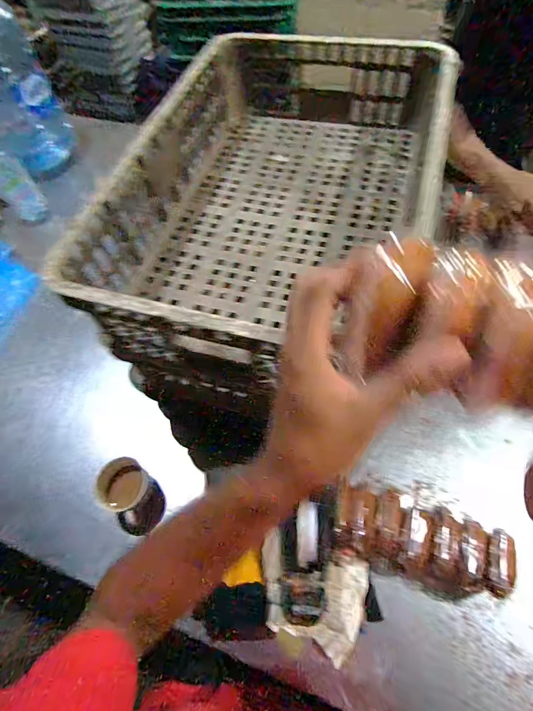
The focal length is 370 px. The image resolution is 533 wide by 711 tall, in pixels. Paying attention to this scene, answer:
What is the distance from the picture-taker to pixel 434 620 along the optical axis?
556 mm

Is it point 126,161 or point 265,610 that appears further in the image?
point 265,610

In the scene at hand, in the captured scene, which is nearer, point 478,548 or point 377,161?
point 478,548

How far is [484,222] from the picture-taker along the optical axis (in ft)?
2.62

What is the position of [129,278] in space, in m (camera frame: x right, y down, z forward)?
(-0.202, -0.114, 0.548)

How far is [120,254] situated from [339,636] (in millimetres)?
642

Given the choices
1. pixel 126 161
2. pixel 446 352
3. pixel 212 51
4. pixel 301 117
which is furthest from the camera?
pixel 301 117

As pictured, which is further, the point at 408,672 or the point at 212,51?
the point at 212,51

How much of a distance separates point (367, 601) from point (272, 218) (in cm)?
62.7

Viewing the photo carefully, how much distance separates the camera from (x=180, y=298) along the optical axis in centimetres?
55.9

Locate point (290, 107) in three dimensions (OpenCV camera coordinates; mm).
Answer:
(48, -491, 736)

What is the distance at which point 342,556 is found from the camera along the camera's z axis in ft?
1.90

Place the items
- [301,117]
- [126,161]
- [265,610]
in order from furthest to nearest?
[301,117] > [265,610] > [126,161]

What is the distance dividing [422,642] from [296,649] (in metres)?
0.19

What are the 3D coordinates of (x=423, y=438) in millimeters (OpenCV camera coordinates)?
(280, 149, 663)

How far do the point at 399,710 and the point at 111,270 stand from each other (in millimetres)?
734

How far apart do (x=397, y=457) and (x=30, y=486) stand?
0.70 meters

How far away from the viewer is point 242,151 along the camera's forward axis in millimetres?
718

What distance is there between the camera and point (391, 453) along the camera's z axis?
2.225ft

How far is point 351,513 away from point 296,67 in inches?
30.87

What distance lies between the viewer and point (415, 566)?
1.752 ft

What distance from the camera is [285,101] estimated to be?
729mm

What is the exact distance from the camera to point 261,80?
706mm
